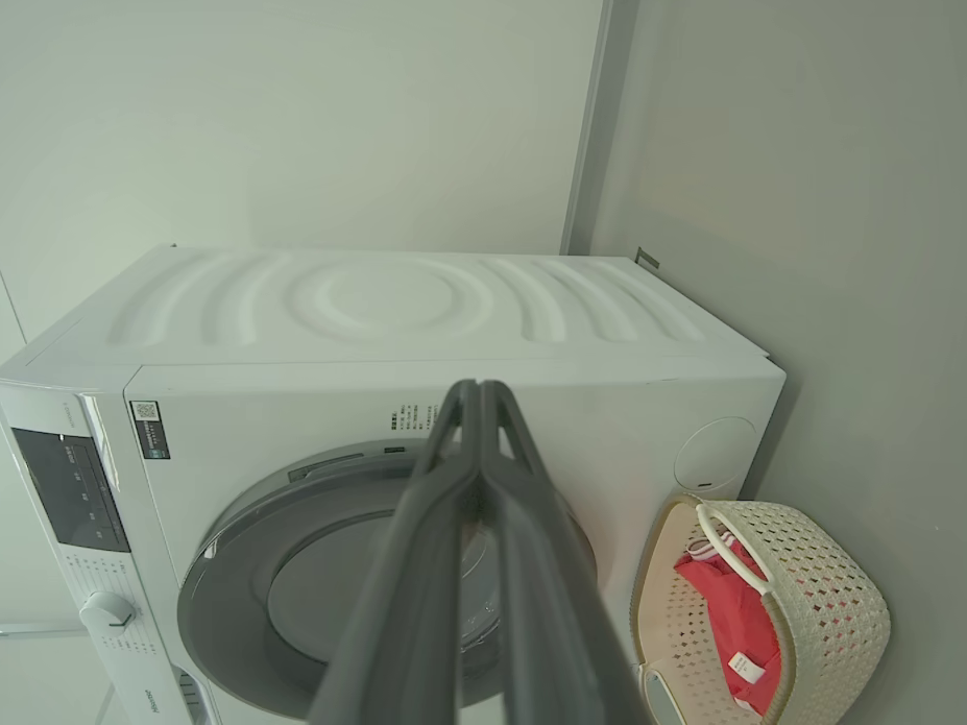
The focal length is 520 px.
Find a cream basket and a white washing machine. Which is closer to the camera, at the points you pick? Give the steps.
Cream basket: at (825, 606), depth ≈ 44.3 cm
White washing machine: at (218, 405), depth ≈ 48.8 cm
Comparison: 44.3 < 48.8
Closer: cream basket
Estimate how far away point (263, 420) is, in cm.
50.3
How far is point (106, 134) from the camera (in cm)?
87.4
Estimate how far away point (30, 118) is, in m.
0.844
